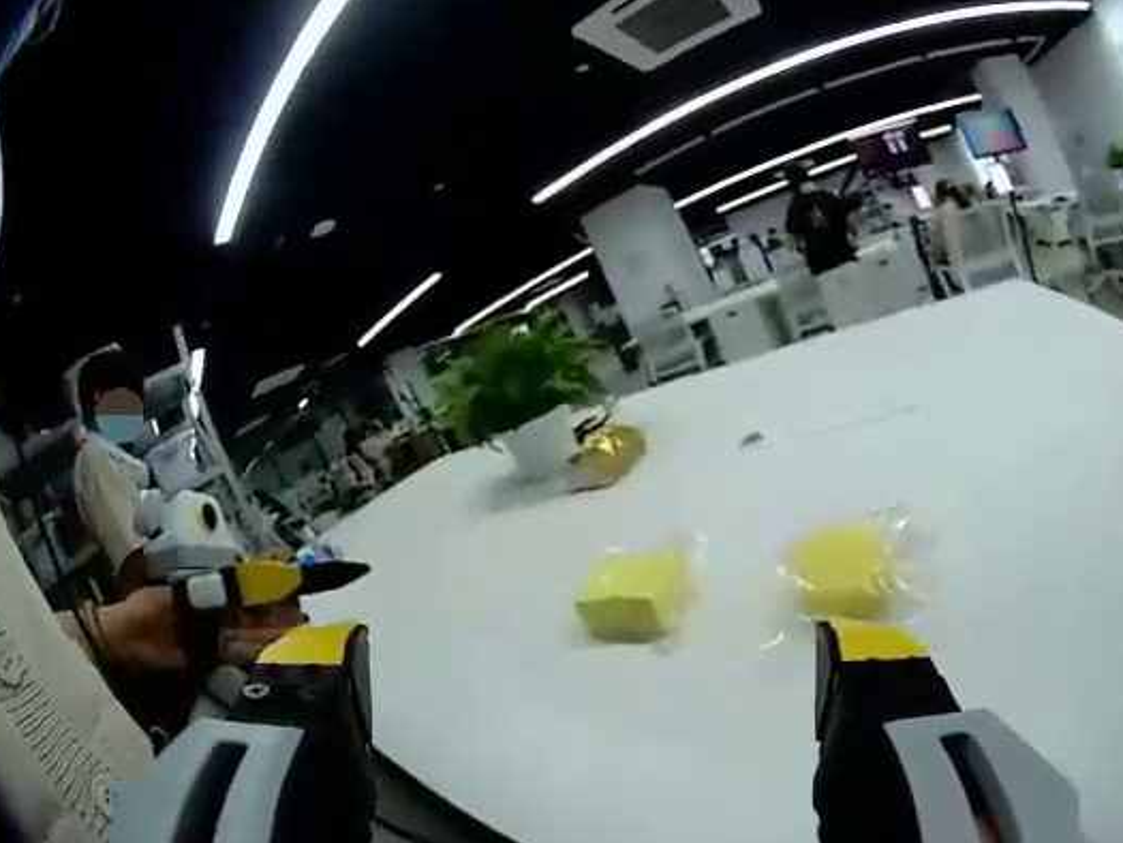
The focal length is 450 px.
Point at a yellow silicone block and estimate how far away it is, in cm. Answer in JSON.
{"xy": [634, 598], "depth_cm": 35.7}
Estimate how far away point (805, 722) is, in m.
0.209
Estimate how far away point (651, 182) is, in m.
5.234
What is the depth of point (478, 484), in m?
1.202
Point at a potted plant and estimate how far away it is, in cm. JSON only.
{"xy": [510, 384], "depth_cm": 86.6}
